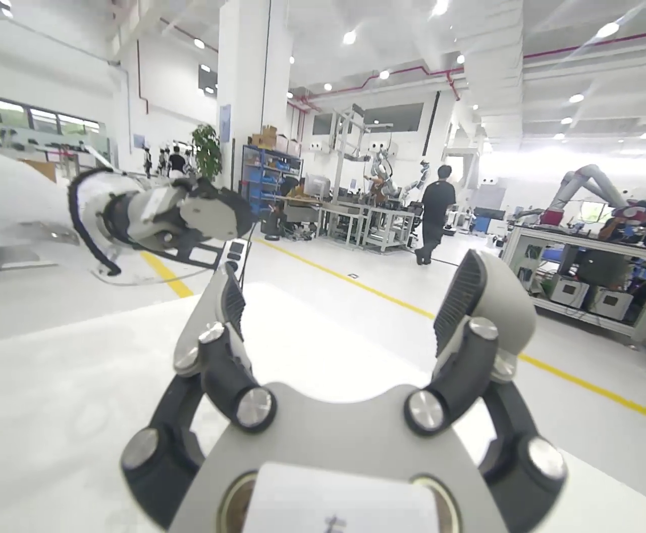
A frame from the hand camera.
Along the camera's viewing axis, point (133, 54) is 514 cm out.
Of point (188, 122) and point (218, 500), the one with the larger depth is point (188, 122).
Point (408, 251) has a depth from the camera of 449 cm.
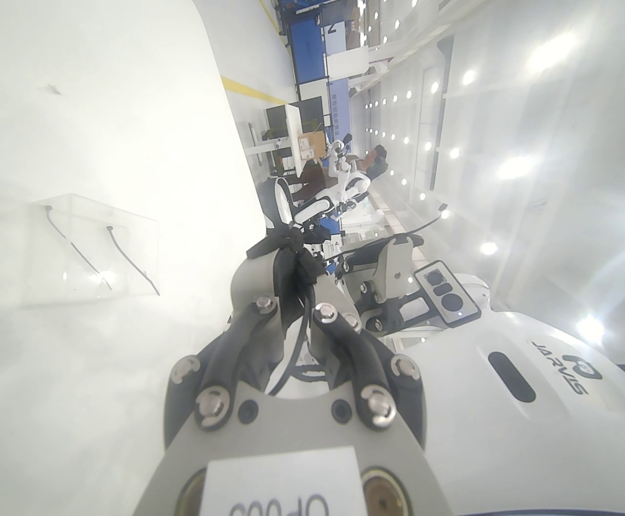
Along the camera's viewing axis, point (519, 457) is 26 cm out.
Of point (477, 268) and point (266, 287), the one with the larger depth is point (477, 268).
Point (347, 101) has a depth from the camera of 587 cm.
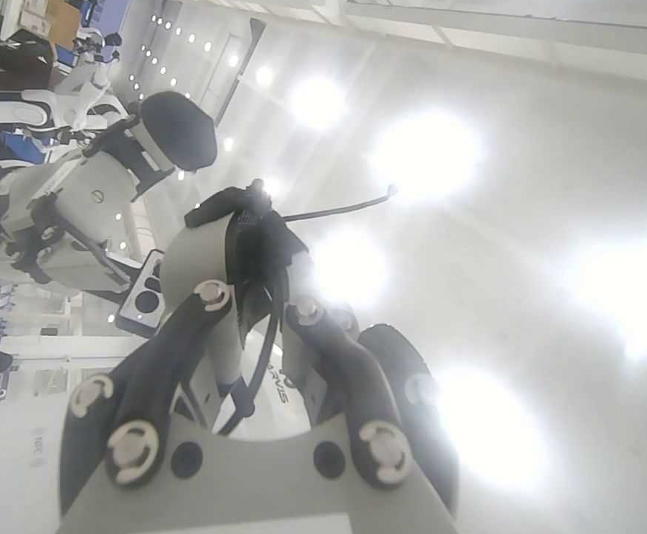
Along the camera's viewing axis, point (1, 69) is 167 cm out.
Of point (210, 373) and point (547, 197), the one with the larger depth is point (547, 197).
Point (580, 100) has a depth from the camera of 265 cm.
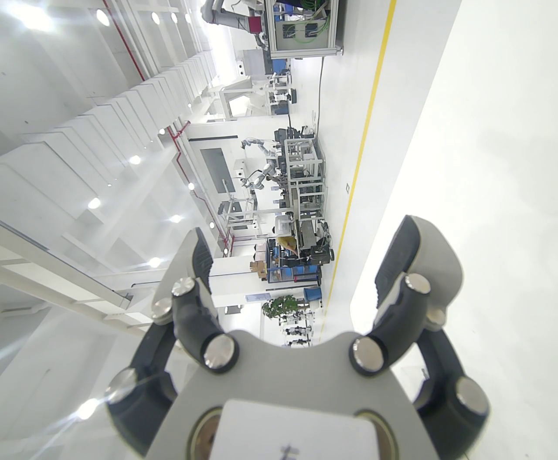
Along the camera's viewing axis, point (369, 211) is 222 cm out.
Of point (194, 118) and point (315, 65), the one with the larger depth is point (194, 118).
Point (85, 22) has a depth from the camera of 369 cm.
